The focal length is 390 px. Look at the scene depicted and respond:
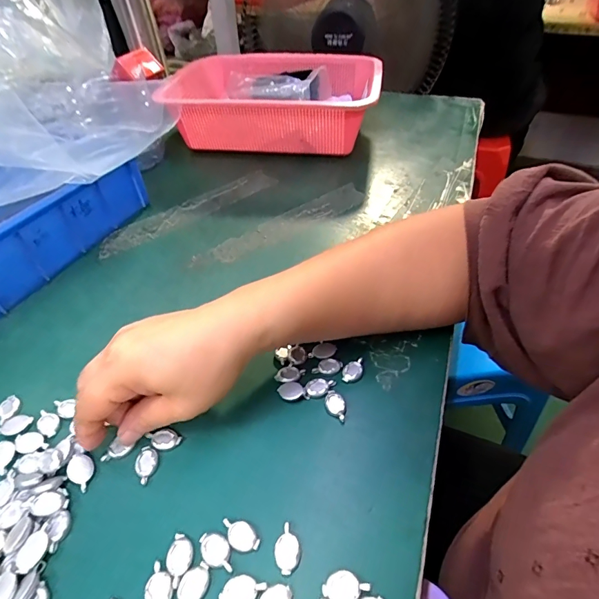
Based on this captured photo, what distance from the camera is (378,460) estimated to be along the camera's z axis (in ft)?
0.80

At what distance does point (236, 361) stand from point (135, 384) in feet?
0.18

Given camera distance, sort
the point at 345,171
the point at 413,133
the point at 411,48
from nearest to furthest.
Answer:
1. the point at 345,171
2. the point at 413,133
3. the point at 411,48

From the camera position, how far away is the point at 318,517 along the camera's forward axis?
0.728 ft

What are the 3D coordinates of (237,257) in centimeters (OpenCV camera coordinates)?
(-6.3, -4.2, 39.3)

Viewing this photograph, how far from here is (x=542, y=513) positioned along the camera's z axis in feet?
0.67

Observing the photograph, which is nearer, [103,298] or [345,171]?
[103,298]

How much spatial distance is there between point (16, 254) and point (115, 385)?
0.706 ft

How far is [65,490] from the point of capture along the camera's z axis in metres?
0.23

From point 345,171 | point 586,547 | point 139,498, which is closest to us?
point 586,547

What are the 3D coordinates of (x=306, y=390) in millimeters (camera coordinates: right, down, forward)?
(5, 65, 277)

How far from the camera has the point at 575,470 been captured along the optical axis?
0.20 meters

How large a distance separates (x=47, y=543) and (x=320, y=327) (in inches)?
7.80

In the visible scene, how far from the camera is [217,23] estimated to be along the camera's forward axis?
0.62 m

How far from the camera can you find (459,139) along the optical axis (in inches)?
22.80

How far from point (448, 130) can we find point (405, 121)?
68mm

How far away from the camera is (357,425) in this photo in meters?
0.26

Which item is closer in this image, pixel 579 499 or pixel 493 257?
pixel 579 499

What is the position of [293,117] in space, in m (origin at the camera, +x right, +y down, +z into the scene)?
(-0.007, -0.228, 0.486)

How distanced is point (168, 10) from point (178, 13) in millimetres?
42

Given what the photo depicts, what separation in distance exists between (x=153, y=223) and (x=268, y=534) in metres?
0.35

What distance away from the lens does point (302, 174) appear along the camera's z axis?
51.2 centimetres

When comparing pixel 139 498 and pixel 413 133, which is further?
pixel 413 133
